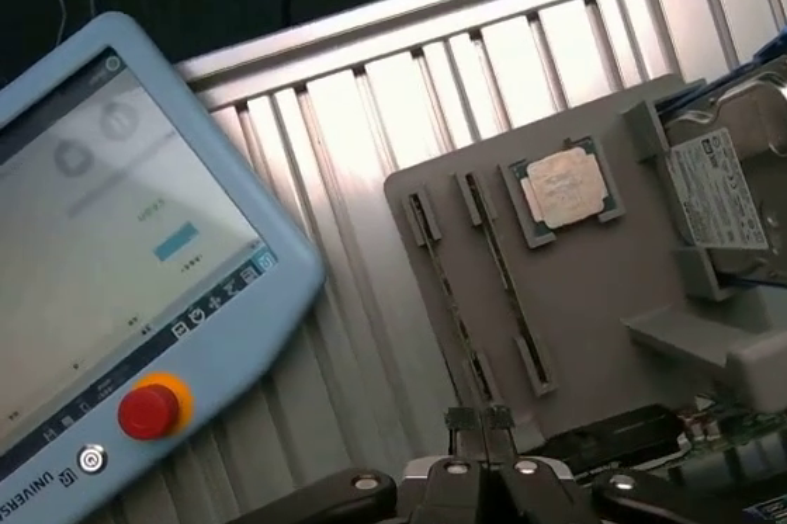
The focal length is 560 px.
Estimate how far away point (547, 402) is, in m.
0.355
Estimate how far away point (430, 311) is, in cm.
35.8
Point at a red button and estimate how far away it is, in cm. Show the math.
Position in the image: (148, 410)
Edges: (146, 386), (151, 439)
Span in the image = sqrt((151 - 146)**2 + (439 - 386)**2) = 53 px
Actual span ~ 2.9 cm
Distance = focal length * actual span / span in the image = 560 * 2.9 / 53 = 30.6 cm
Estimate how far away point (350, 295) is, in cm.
36.0
